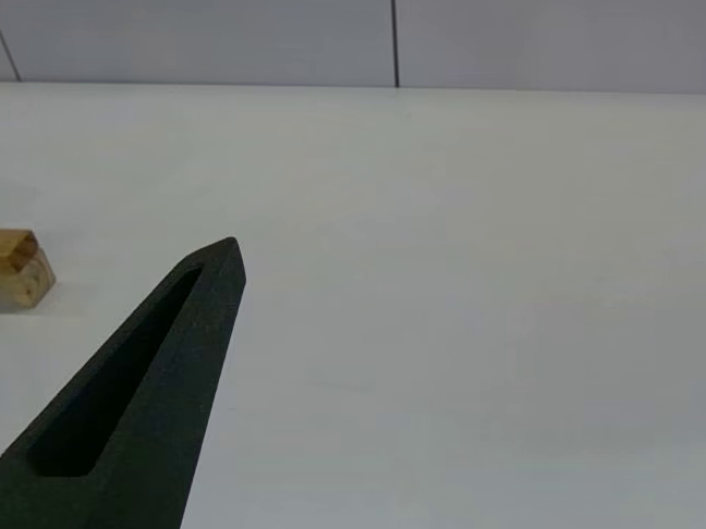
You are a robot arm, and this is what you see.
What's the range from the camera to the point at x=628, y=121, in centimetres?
About 60.9 cm
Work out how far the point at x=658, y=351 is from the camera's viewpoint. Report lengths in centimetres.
About 38.0 cm
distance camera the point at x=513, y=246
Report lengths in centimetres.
About 47.1 cm
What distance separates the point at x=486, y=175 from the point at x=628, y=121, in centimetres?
About 16.5 cm
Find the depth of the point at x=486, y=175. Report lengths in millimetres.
About 549 mm
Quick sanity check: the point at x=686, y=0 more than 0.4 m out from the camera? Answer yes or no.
Yes
